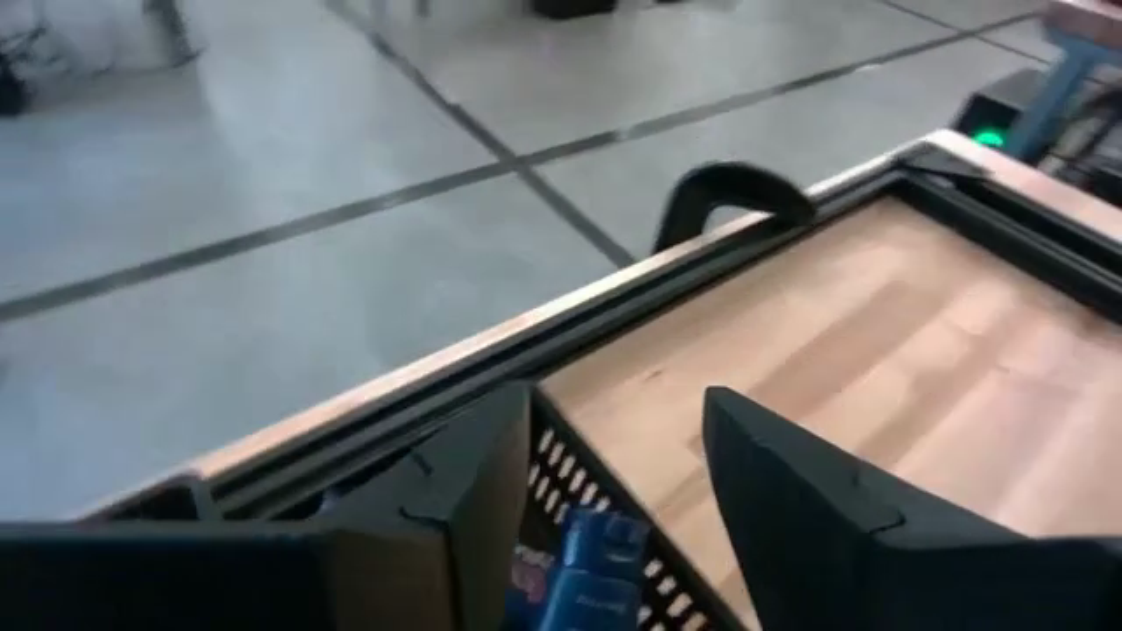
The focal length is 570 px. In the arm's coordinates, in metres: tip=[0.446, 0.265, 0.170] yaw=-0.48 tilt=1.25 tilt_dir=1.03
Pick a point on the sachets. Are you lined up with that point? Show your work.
Sachets: pixel (588, 570)
Spot straight below the gripper: (552, 618)
Error right in the picture ≈ 0.010 m
Error up in the picture ≈ 0.012 m
Picture right, in the arm's axes = (cos(yaw), sin(yaw)) = (cos(-0.48), sin(-0.48)) = (0.887, -0.462)
Picture up, in the arm's axes = (-sin(yaw), cos(yaw)) = (0.462, 0.887)
Move = error right × picture right + error up × picture up = 0.010 × (0.887, -0.462) + 0.012 × (0.462, 0.887) = (0.014, 0.006) m
Goal = tip + move = (0.446, 0.265) + (0.014, 0.006) = (0.460, 0.271) m
Length of the move = √(0.014² + 0.006²) = 0.015 m
Lined up (within 0.02 m)? 0.015 < 0.02, so yes
